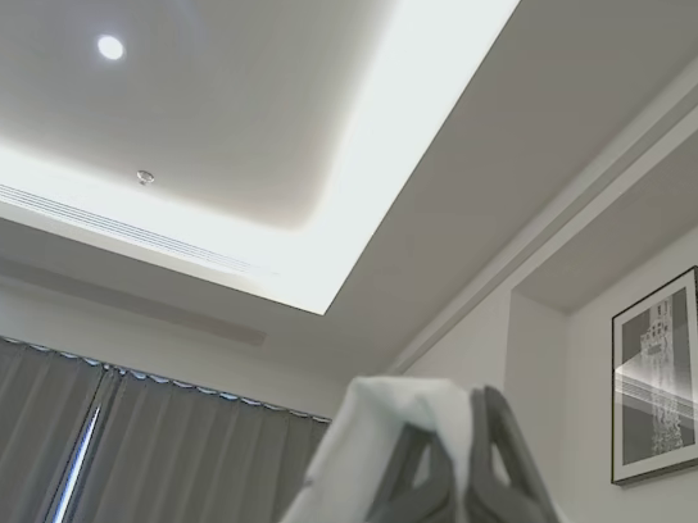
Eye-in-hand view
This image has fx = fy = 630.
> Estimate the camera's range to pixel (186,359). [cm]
389.3cm
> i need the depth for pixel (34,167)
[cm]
316.7cm
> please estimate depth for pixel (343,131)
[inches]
99.3in
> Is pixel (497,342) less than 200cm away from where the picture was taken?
nope
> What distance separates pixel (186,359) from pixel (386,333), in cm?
125.9cm
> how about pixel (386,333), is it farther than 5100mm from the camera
nope
